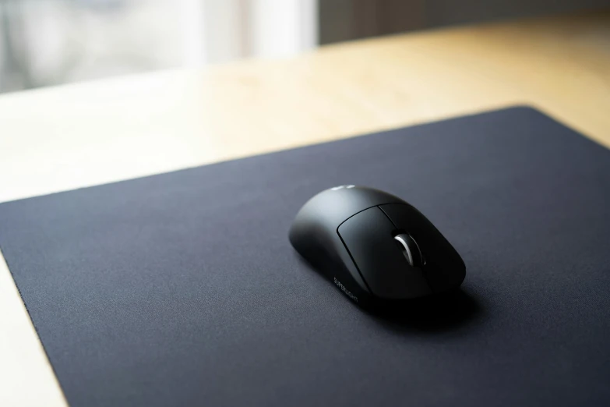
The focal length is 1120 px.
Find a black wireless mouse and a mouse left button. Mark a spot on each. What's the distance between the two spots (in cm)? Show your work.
Black wireless mouse: pixel (375, 245), depth: about 63.3 cm
Mouse left button: pixel (381, 256), depth: about 62.8 cm
Offset in the image plane: about 0.7 cm
Depth offset = 63.3 - 62.8 = 0.5 cm
Distance = sqrt(offset in the image plane^2 + depth offset^2) = sqrt(0.7^2 + 0.5^2) = 0.9 cm
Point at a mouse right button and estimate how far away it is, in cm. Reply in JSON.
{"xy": [430, 247], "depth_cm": 64.1}
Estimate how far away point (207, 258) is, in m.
0.689
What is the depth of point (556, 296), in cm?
65.0
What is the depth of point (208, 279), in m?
0.666
